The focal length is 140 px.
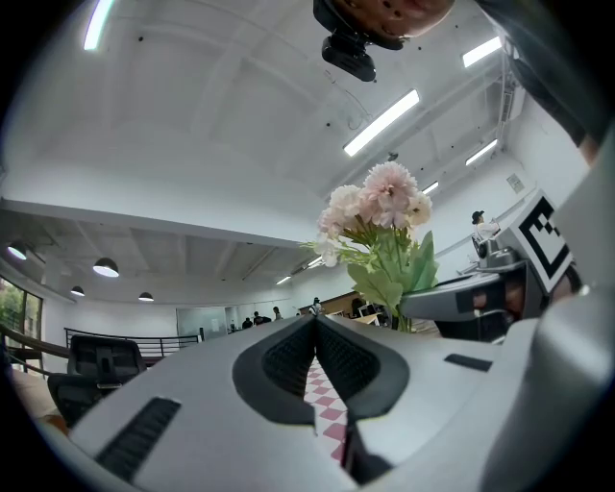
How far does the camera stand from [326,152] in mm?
2289

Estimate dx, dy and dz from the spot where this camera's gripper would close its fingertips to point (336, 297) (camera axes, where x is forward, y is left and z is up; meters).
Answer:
(5.077, -1.000, -1.888)

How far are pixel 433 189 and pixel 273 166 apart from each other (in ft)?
13.422

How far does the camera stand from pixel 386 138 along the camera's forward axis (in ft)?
6.591

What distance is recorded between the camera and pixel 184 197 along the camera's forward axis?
3.856 ft

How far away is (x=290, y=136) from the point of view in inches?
76.54

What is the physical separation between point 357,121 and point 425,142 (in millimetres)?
1498

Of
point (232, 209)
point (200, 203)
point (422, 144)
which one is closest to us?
point (200, 203)

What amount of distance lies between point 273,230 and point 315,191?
1670 millimetres

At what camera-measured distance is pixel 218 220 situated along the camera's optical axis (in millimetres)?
1364

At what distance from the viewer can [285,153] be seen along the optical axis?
2186 mm

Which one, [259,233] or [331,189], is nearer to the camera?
[259,233]

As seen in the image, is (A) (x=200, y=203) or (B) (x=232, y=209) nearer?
(A) (x=200, y=203)

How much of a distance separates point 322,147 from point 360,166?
3.001 feet

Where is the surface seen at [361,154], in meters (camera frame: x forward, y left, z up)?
(2.366, -0.969, 1.701)

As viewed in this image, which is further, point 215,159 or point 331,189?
point 331,189

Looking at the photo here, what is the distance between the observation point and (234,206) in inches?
61.94

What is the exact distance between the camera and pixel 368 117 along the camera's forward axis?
171.7cm

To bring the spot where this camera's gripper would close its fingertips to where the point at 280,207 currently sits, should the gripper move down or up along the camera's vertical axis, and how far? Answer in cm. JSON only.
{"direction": "up", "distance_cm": 62.4}

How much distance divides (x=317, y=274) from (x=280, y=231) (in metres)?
4.194

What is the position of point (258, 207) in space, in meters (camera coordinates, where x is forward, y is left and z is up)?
(1.820, 0.666, 0.504)

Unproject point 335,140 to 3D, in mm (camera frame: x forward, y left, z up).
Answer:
(2099, -435, 1747)

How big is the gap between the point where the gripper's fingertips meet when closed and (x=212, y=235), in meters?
1.678

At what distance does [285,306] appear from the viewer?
5.939 meters

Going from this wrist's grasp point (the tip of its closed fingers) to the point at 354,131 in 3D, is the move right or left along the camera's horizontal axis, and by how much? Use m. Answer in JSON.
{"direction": "right", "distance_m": 0.712}

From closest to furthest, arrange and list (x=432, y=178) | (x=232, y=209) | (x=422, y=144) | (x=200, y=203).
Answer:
(x=200, y=203) < (x=232, y=209) < (x=422, y=144) < (x=432, y=178)

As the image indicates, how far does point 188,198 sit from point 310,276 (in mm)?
5211
